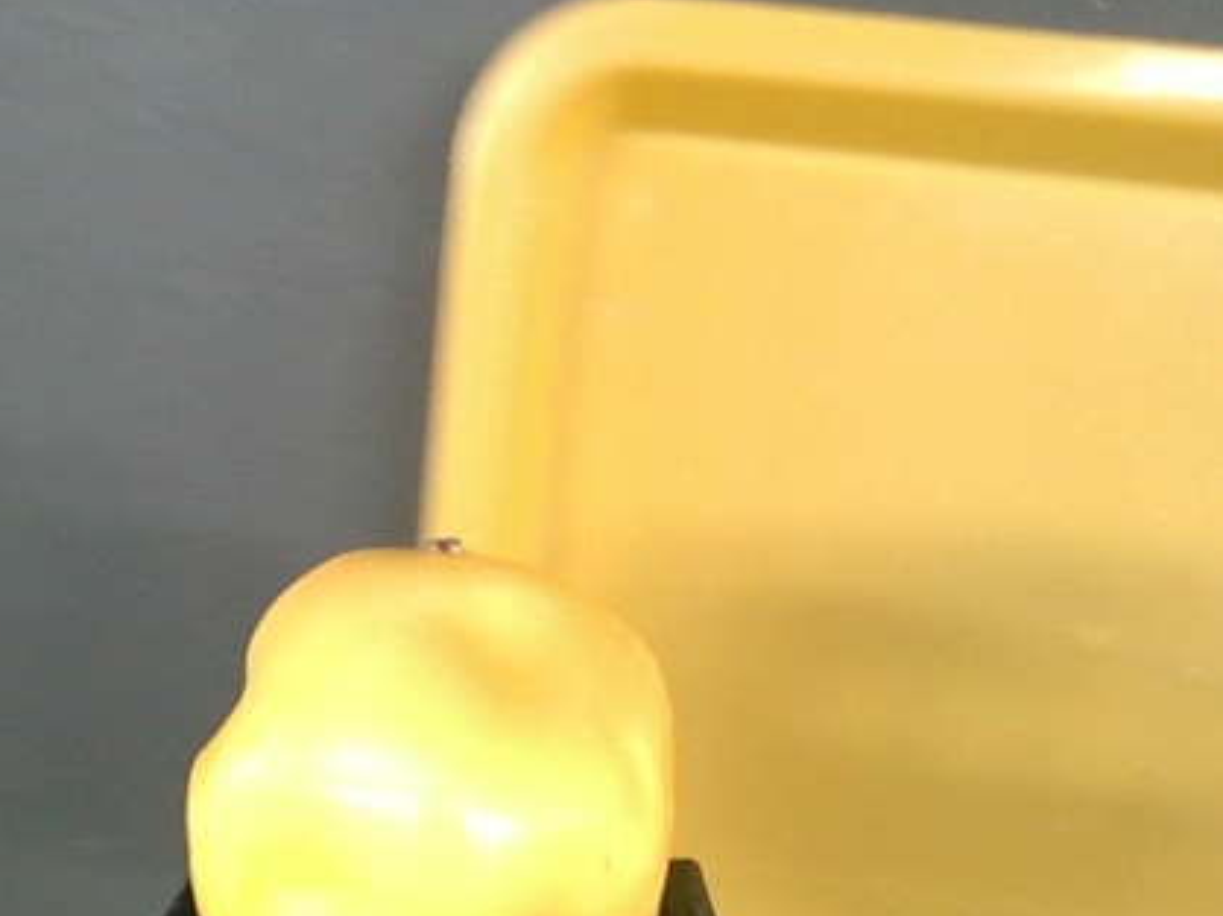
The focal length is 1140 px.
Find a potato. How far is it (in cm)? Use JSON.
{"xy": [431, 835], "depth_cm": 12.9}
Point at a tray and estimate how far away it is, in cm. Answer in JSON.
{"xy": [1040, 557], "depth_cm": 27.8}
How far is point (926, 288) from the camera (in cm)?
26.6
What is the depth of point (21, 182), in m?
0.279
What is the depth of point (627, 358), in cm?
27.4
